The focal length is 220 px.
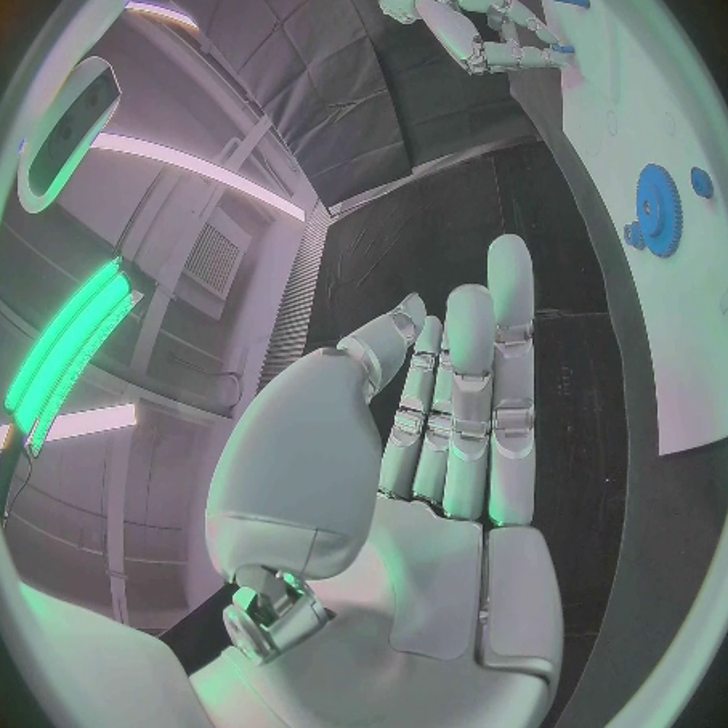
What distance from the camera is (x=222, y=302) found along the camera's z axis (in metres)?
1.949

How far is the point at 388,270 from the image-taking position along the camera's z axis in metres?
1.051

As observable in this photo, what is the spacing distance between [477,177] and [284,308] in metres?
1.433

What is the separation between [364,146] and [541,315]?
112.2 centimetres

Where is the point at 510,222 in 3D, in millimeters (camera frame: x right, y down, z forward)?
(608, -481, 713)

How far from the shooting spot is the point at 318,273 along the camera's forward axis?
4.701 ft

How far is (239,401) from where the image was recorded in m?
1.789

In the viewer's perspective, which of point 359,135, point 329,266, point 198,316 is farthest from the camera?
point 198,316

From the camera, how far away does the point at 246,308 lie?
2.030 metres

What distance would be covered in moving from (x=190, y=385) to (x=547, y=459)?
8.358 ft

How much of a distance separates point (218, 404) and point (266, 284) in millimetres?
1057

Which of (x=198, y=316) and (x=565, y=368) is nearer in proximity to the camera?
(x=565, y=368)

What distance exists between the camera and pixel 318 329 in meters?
1.264

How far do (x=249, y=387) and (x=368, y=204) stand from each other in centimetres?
148.8

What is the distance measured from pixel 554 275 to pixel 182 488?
2.793m

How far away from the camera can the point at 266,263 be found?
2.068 m

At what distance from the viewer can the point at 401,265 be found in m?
1.008

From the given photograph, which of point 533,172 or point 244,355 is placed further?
point 244,355

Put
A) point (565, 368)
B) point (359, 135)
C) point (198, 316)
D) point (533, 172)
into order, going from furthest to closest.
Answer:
point (198, 316) → point (359, 135) → point (533, 172) → point (565, 368)

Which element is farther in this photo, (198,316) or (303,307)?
(198,316)

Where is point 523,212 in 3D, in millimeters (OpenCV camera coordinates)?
(664, -516, 683)

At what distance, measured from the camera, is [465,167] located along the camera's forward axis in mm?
912

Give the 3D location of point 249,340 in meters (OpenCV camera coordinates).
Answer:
(-1.084, -0.181, 1.888)
